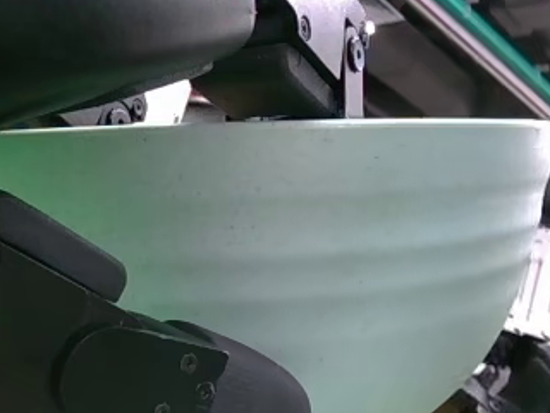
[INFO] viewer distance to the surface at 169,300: 13.7 cm.
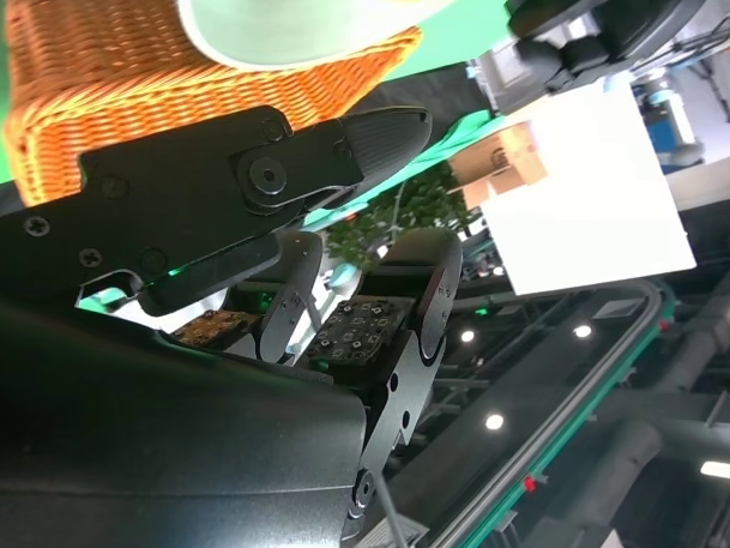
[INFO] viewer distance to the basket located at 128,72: 24.0 cm.
